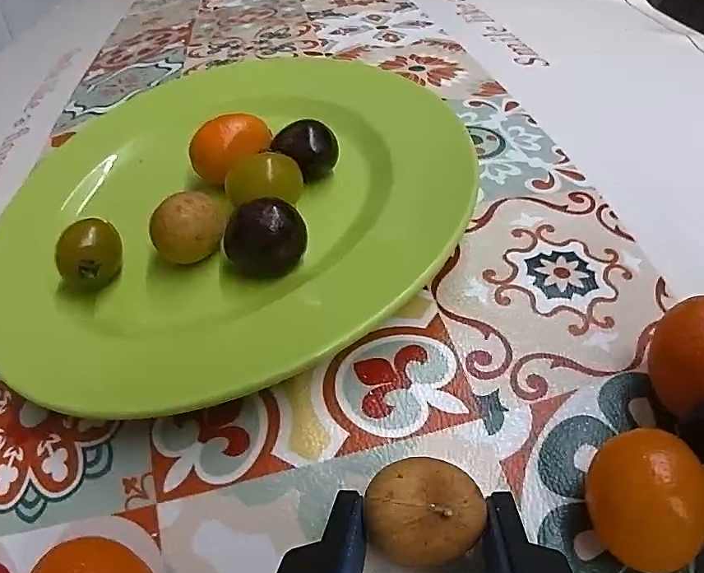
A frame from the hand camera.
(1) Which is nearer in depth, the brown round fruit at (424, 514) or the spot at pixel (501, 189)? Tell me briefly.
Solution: The brown round fruit at (424, 514) is closest.
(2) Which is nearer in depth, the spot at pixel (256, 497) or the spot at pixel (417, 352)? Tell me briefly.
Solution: The spot at pixel (256, 497) is closest.
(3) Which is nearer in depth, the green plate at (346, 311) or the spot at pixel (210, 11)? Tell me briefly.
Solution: The green plate at (346, 311) is closest.
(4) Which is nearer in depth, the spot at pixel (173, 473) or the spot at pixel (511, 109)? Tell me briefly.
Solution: The spot at pixel (173, 473) is closest.
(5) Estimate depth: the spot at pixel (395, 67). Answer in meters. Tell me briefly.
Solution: 0.301 meters.
